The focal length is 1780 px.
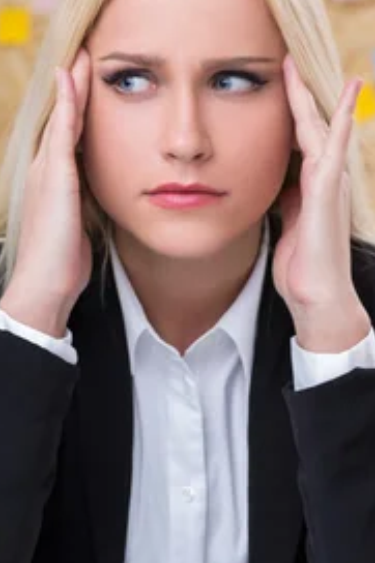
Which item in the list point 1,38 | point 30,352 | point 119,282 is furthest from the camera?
point 1,38

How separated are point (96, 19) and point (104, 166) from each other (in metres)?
0.14

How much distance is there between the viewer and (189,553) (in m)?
1.62

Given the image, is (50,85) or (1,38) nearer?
(50,85)

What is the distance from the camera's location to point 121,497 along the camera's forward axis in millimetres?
1590

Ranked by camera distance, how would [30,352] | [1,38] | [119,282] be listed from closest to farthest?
[30,352]
[119,282]
[1,38]

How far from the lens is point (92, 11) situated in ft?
5.22

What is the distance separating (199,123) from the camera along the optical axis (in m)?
1.51

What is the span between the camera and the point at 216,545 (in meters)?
1.63

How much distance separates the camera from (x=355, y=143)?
167cm

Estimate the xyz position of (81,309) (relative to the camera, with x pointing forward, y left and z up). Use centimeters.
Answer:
(166, 10, -3)

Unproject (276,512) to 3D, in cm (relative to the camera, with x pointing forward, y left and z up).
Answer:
(161, -8, -21)

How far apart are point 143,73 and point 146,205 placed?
0.12 m

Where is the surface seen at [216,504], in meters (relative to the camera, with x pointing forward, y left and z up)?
(1.65, -0.03, -0.21)

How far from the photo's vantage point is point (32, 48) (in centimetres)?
406

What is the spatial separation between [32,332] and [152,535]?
0.26 meters

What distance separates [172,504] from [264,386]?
14 centimetres

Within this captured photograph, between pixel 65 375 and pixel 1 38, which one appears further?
pixel 1 38

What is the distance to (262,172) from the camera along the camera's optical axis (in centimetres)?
155

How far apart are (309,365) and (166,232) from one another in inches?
6.5

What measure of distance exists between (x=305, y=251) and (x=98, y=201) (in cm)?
22

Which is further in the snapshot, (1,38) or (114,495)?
(1,38)

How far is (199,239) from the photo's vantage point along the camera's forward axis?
4.94ft
